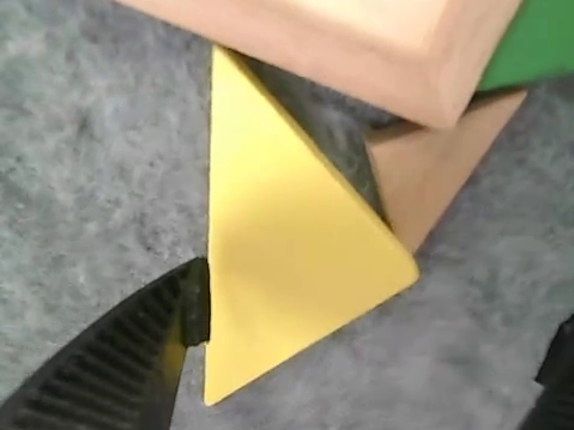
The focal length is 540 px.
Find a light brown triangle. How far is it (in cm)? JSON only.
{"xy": [423, 164], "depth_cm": 12.5}
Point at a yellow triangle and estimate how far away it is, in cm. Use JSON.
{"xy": [303, 258], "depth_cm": 13.2}
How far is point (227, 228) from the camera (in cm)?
13.2
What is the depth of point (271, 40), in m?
0.111
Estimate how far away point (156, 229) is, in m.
0.139
